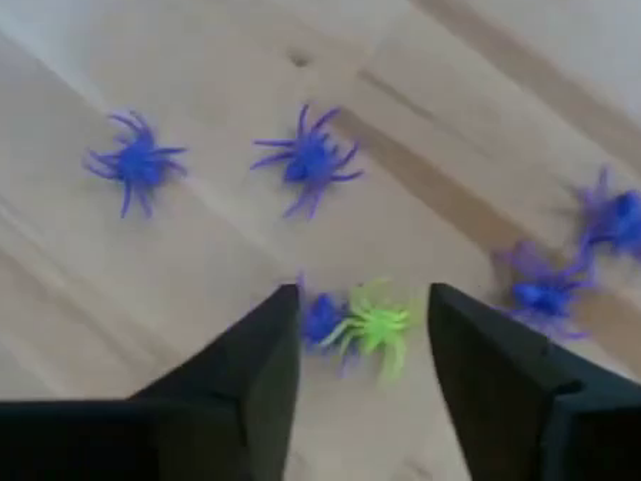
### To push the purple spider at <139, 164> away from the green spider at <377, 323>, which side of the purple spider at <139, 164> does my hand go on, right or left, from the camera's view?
right

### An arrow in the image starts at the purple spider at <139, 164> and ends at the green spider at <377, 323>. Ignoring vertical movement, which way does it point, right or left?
right

